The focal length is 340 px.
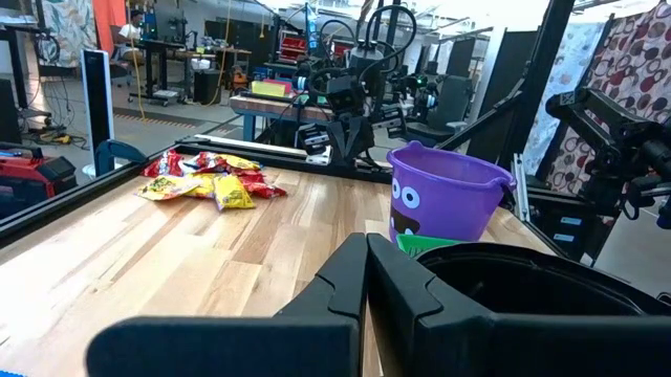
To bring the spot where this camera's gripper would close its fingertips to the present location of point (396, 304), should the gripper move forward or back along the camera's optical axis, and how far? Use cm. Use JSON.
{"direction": "back", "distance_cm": 3.9}

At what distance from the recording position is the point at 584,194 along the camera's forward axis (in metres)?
0.797

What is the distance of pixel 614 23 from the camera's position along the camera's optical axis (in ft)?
8.852

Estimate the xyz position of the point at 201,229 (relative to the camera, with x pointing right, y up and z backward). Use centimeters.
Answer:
(-18.7, -5.3, -46.7)

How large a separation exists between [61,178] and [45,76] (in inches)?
110.89

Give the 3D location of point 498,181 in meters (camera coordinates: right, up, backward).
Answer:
(0.182, 0.011, -0.382)

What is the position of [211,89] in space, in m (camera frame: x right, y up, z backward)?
(-1.951, 1.579, -5.225)

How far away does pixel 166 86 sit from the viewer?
16.591ft

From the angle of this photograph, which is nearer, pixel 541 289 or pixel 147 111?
pixel 541 289

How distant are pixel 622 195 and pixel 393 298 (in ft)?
3.111

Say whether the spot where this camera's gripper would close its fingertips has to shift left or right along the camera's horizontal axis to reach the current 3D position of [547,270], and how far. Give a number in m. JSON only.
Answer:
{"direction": "right", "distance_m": 0.133}

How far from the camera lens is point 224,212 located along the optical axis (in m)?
0.527

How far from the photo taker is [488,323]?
0.037 metres

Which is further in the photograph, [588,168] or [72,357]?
[588,168]

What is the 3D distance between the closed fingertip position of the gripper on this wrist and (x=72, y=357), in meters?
0.287

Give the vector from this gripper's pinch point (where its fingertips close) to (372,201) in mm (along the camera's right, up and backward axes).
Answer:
(57, 0, -545)

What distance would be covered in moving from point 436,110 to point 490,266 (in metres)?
1.738

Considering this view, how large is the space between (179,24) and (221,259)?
5.018 metres

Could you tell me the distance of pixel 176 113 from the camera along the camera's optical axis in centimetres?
499.2

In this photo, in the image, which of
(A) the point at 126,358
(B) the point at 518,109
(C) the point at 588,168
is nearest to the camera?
(A) the point at 126,358

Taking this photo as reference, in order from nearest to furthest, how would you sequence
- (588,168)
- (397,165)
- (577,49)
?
(397,165) < (588,168) < (577,49)

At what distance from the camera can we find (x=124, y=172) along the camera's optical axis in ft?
1.900

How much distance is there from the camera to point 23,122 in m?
3.311

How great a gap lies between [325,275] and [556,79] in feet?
13.398

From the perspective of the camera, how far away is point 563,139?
304.9 cm

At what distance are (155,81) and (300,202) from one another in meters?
5.306

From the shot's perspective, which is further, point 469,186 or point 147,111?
point 147,111
